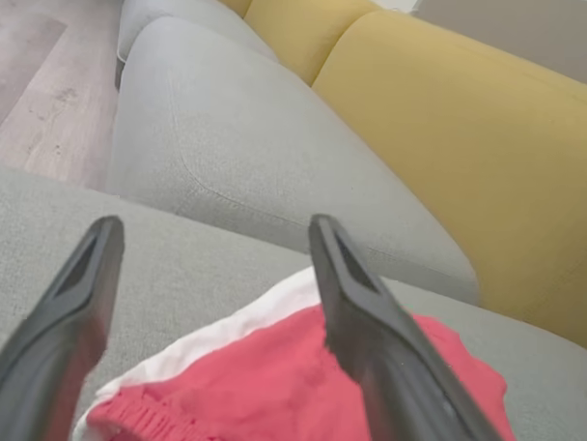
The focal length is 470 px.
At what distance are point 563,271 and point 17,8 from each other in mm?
2125

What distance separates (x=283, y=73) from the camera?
135.3 centimetres

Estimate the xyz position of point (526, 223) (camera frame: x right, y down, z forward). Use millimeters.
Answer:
(379, 4, 849)

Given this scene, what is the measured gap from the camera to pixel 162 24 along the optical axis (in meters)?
1.29

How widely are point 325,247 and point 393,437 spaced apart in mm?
38

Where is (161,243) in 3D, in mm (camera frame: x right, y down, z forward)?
(-100, 18, 350)

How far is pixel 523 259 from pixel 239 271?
623 millimetres

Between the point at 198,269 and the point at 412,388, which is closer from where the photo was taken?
the point at 412,388

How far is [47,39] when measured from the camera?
1.69 metres

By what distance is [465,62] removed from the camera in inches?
43.94

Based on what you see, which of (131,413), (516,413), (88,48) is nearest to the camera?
(131,413)

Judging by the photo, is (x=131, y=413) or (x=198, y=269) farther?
(x=198, y=269)

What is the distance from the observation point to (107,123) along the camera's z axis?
135.4 centimetres

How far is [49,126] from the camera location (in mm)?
1151

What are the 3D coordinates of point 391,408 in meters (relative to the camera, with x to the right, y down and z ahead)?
(0.014, 0.027, 0.074)

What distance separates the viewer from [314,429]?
22.8 centimetres

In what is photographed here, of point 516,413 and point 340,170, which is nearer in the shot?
point 516,413

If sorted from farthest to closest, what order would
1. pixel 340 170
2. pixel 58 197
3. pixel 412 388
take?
pixel 340 170 > pixel 58 197 > pixel 412 388

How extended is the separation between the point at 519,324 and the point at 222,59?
79.3 cm

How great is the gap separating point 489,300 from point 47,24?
1932mm

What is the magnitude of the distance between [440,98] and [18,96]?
109.0 centimetres

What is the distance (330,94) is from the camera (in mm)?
1555

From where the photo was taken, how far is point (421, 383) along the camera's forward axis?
0.07 metres
